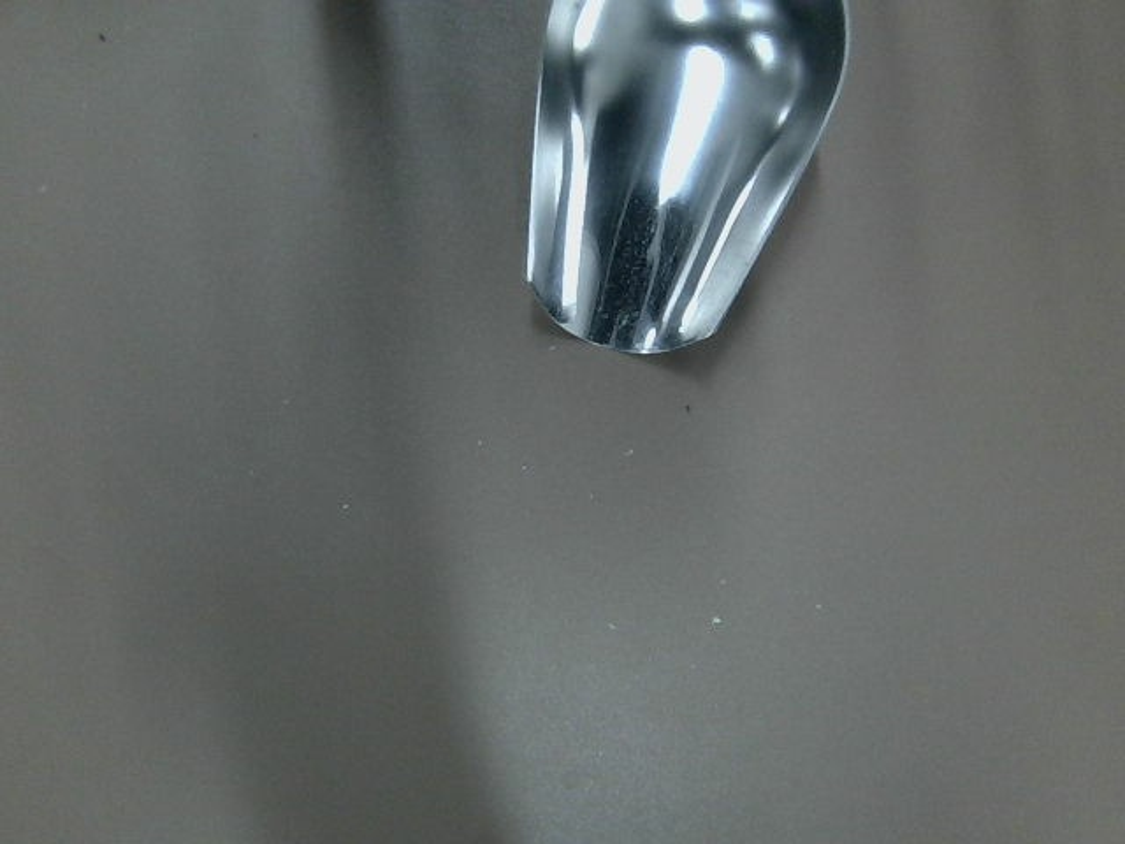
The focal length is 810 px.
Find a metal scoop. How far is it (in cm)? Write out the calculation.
Pixel: (686, 167)
Edges: (531, 168), (800, 180)
Span in pixels = √((800 - 531)² + (180 - 168)²) = 269 px
Physical span ≈ 9.3 cm
Distance from the camera = focal length × physical span / span in pixels = 810 × 9.3 / 269 = 28.0 cm
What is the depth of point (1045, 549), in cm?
30.4
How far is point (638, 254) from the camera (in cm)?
28.1
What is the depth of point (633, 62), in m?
0.27
